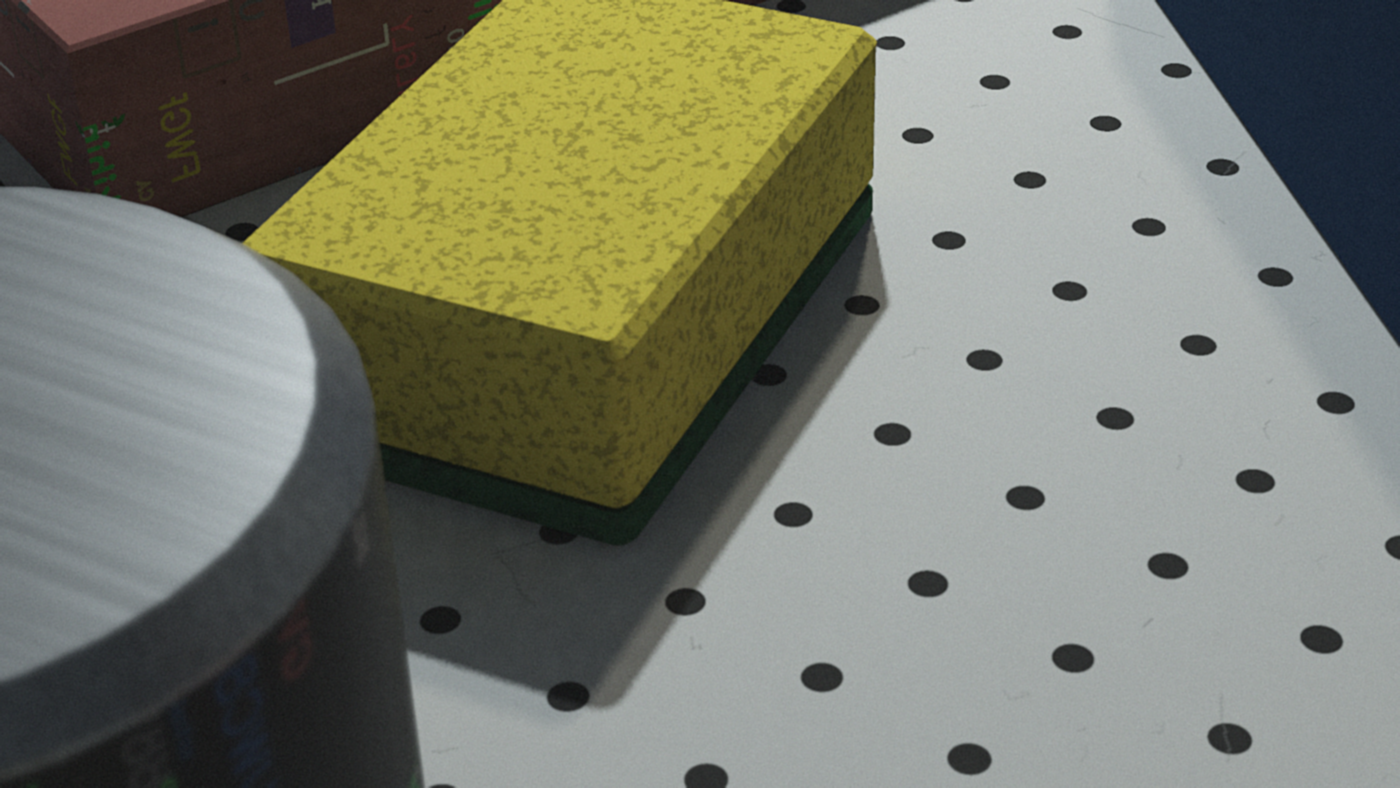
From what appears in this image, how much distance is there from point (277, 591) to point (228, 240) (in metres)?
0.043

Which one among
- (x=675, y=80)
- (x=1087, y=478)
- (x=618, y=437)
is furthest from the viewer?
(x=675, y=80)

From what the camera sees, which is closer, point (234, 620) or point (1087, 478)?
point (234, 620)

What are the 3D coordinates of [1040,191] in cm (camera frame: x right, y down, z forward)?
(5.7, -3.4, 41.0)

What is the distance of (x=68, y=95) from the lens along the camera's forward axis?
38.9 cm

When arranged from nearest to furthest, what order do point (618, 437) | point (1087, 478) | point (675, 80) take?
point (618, 437) < point (1087, 478) < point (675, 80)

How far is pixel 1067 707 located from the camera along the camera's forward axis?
1.026 ft

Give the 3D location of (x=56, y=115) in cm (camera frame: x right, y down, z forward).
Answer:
(-10.5, -4.6, 39.9)

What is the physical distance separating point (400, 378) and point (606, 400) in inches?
1.28

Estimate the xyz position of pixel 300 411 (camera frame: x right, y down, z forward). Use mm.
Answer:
(-30, 1, 185)

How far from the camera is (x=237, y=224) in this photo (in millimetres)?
408

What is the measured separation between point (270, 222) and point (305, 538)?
17.4 cm

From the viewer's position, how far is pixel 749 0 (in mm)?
462

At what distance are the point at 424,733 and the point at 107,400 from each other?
13.3cm

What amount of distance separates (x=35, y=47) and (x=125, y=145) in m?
0.021

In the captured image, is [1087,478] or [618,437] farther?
[1087,478]

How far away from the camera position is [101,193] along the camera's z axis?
1.304 feet

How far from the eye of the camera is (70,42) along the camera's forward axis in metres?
0.382

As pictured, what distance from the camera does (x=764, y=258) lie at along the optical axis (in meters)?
0.361

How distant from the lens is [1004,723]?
31.1 centimetres

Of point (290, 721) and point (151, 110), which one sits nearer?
point (290, 721)

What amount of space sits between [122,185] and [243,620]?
24.1 cm

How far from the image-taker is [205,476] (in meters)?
0.179
